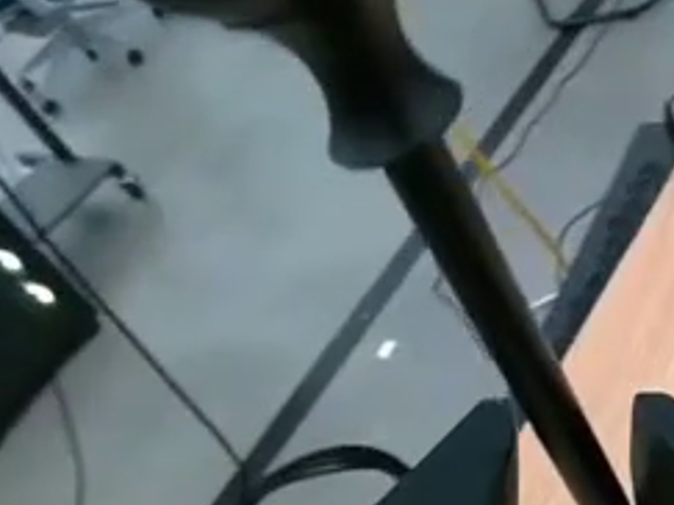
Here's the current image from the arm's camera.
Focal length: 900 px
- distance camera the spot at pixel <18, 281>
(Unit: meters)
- roughly 2.243 meters
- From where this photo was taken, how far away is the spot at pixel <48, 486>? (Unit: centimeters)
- roughly 198.8 centimeters
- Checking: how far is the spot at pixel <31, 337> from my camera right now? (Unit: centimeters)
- roughly 226.3 centimeters
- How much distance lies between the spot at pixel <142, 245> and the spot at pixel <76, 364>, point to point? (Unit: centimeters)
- roughly 41.7 centimeters
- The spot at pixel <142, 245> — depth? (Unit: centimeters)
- roughly 257.1 centimeters
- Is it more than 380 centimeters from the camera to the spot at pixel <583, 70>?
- no
